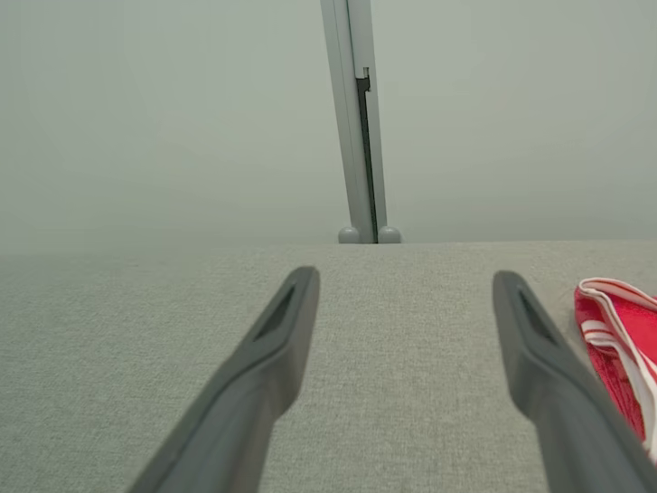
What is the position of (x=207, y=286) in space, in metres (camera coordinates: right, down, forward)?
(-0.108, 0.036, 0.428)

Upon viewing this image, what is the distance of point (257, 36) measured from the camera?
0.66 metres

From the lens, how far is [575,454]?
6.1cm

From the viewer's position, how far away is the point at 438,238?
0.74 meters

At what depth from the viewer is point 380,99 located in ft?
2.16

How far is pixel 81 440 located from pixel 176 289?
0.551ft

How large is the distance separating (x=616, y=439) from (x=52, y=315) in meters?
0.46

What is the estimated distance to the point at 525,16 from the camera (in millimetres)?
553

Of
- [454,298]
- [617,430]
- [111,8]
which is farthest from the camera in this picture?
[111,8]

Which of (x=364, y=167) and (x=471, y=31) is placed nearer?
(x=471, y=31)

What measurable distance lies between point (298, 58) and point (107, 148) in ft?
1.23

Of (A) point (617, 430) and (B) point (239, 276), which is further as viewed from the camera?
(B) point (239, 276)

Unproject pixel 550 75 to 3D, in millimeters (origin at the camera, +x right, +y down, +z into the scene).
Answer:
(308, -241, 576)

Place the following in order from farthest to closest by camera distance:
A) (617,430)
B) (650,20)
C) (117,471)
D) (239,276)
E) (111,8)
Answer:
(111,8) → (650,20) → (239,276) → (117,471) → (617,430)

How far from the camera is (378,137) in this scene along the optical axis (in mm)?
687

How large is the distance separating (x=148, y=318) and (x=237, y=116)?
429 millimetres

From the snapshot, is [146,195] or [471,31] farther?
[146,195]

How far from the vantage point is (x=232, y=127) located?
2.425 ft

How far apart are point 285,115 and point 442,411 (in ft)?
1.84

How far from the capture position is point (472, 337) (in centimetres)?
30.4

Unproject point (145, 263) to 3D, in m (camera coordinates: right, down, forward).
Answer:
(-0.189, 0.018, 0.502)

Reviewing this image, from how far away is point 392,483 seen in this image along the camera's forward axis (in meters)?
0.22

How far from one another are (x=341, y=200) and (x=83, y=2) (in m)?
0.47
